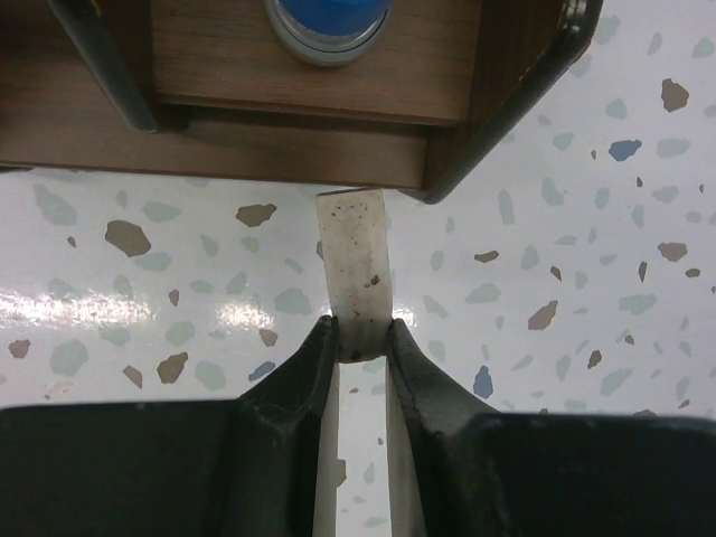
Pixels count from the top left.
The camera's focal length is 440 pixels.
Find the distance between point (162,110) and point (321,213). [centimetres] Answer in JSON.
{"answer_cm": 5.5}
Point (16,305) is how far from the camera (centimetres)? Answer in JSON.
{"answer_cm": 21.0}
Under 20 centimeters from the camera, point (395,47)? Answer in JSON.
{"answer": true}
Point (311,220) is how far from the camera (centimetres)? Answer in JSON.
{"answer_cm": 22.4}
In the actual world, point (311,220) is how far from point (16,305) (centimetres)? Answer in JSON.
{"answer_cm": 14.9}
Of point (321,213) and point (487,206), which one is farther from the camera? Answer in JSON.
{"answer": "point (487,206)"}
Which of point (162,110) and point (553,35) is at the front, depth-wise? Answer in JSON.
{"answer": "point (553,35)"}
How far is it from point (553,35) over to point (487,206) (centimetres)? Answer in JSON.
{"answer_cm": 14.7}
